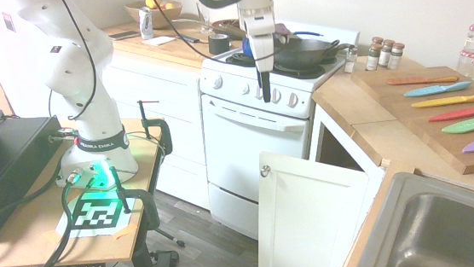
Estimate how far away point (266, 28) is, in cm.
74.8
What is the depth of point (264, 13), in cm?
77.0
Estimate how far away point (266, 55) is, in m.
0.773
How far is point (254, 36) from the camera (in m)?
0.762
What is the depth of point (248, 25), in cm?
75.2
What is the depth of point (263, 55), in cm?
77.1
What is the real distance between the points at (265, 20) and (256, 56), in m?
0.079
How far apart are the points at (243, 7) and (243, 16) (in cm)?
1.9
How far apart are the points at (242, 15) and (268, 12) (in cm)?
6.0
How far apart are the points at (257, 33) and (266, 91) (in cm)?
15.8
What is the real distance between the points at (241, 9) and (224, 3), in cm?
4.9
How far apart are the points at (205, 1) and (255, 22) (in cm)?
11.7
